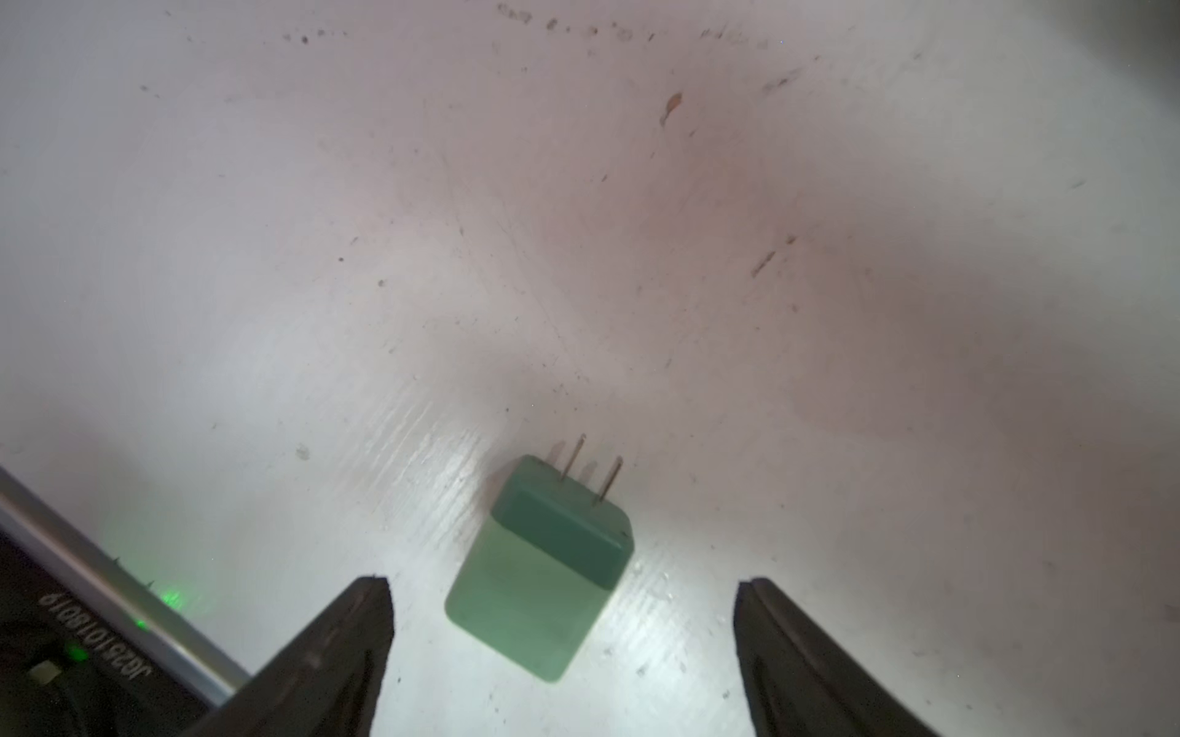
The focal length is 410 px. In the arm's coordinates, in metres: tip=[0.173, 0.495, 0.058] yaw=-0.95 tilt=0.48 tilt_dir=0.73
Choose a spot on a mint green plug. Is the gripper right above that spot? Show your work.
Mint green plug: pixel (543, 569)
Where the gripper would land: (580, 566)
Offset right in the picture ~ -0.010 m
Offset up in the picture ~ 0.000 m
Picture right, in the arm's axes = (cos(yaw), sin(yaw)) = (cos(-0.95), sin(-0.95)) = (0.582, -0.813)
Picture up, in the arm's axes = (-sin(yaw), cos(yaw)) = (0.813, 0.582)
Move = offset right * picture right + offset up * picture up = -0.010 * (0.582, -0.813) + 0.000 * (0.813, 0.582) = (-0.006, 0.008) m
New position = tip + move = (0.173, 0.495) + (-0.006, 0.008) = (0.167, 0.503) m
Length of the move = sqrt((-0.006)**2 + 0.008**2) = 0.010 m
Lined up (within 0.02 m)? 0.010 < 0.02, so yes
